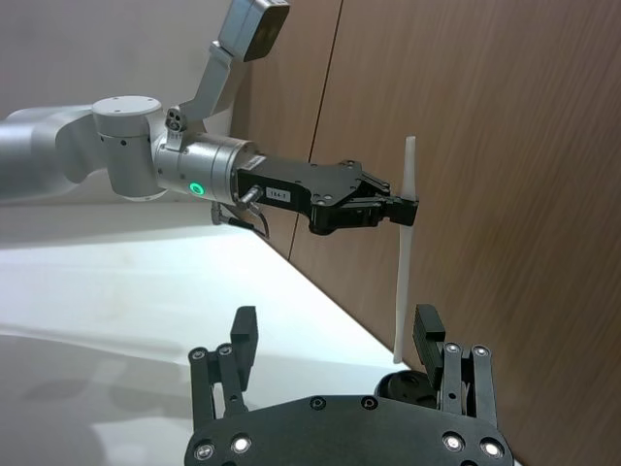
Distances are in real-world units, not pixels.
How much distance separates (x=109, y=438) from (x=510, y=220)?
19.91 inches

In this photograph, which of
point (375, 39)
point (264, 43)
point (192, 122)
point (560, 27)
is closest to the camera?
point (264, 43)

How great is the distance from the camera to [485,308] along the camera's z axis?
48.2 centimetres

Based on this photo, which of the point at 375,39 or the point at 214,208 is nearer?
the point at 214,208

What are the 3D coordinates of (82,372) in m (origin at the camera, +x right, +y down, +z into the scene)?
(-0.284, 0.172, 0.467)

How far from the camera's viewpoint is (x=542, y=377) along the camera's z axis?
43.2 centimetres

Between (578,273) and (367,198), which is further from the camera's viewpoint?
(578,273)

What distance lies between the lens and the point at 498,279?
465 mm

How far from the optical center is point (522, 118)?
428 mm

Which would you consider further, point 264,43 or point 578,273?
point 578,273

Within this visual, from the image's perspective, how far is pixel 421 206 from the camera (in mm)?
547

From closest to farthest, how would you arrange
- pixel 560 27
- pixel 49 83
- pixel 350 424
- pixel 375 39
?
pixel 350 424 → pixel 560 27 → pixel 375 39 → pixel 49 83

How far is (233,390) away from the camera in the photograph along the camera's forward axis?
13.5 cm

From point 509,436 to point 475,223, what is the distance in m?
0.267

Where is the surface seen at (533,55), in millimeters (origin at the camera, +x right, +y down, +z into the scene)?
(242, -194, 413)

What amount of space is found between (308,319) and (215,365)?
509 millimetres

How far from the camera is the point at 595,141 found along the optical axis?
0.374 m

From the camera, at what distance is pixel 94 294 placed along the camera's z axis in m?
0.605

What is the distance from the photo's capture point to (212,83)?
0.920 feet

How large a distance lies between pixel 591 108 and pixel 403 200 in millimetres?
247

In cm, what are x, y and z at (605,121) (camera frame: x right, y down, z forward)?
(28.5, -10.8, 36.7)

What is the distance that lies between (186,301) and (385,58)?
49.8 centimetres

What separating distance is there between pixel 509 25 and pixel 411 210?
30.4 centimetres
